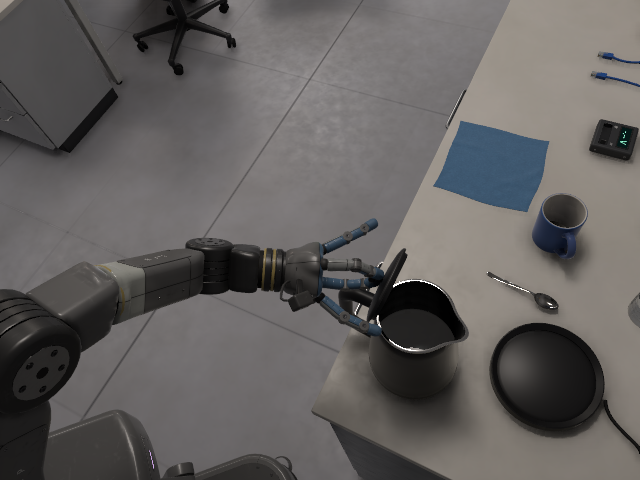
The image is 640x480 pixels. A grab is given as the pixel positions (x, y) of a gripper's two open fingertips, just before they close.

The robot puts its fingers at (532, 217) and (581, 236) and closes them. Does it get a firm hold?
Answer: Yes

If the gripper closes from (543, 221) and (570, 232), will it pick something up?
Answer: No

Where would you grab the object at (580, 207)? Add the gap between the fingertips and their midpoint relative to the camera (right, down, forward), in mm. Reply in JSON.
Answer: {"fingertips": [[533, 217], [583, 232]], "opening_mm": 90, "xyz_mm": [442, -28, 988]}

